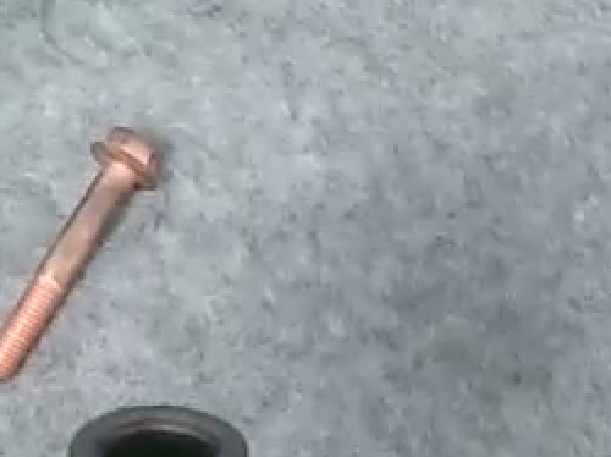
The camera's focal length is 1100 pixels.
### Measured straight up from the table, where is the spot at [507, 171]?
0.0 centimeters

